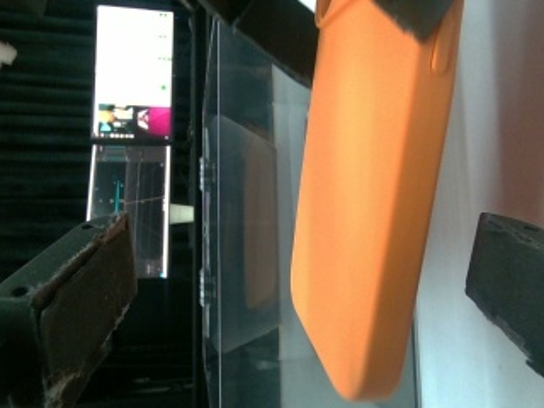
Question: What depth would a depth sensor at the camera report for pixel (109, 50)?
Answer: 1.628 m

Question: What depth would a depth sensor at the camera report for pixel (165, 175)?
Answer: 1.599 m

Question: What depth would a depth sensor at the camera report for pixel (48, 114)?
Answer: 1.820 m

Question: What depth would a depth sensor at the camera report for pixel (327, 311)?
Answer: 0.096 m

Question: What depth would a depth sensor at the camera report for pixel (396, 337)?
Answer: 0.088 m

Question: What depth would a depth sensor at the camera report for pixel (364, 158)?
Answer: 0.080 m

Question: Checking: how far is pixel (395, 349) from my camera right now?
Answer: 0.089 m

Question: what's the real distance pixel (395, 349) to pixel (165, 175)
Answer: 1.596 m

